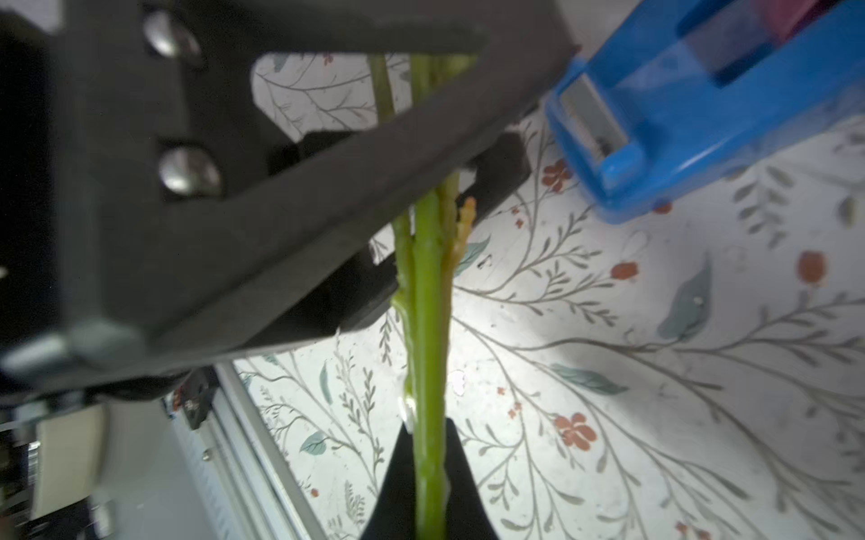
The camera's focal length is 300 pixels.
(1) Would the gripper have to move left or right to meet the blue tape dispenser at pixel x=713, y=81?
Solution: Right, as far as I can tell.
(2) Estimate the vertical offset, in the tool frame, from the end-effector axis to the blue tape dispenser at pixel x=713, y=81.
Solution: You'd move 9.3 cm up.
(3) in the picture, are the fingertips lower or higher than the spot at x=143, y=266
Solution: The fingertips are lower in the picture.
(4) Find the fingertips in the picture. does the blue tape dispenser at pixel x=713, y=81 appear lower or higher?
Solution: In the picture, the blue tape dispenser at pixel x=713, y=81 appears higher than the fingertips.
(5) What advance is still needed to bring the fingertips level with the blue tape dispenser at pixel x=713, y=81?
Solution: 3.3 cm forward.
